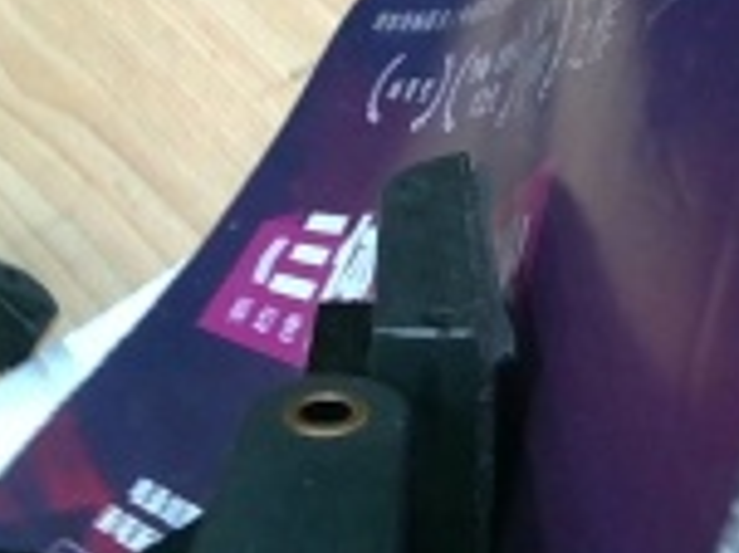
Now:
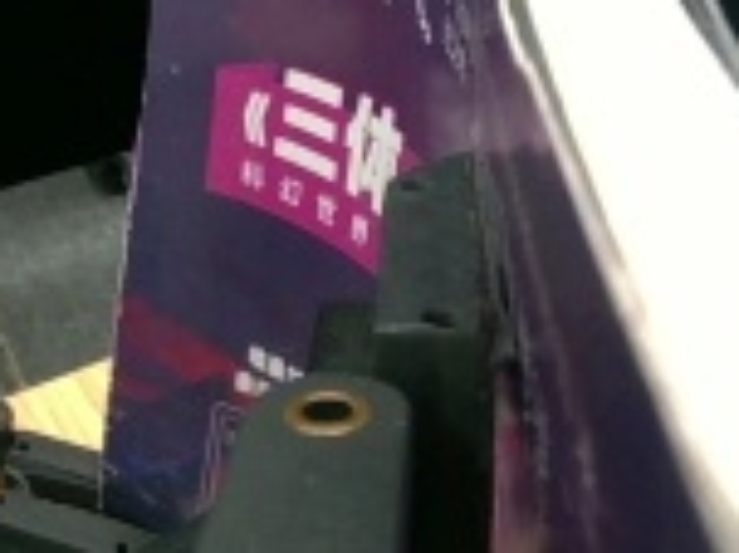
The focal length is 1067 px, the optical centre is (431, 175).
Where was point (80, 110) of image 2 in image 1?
out of view
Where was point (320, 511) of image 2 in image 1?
on the gripper
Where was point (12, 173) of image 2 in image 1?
out of view
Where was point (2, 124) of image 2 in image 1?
out of view
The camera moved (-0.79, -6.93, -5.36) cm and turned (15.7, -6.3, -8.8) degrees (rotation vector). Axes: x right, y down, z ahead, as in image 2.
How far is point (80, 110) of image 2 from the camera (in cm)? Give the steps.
Match in image 1: out of view, so can't triangulate
Estimated depth ≈ 142.9 cm
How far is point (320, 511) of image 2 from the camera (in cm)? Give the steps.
Match in image 1: it moves with the camera, so can't triangulate
Estimated depth ≈ 6.6 cm
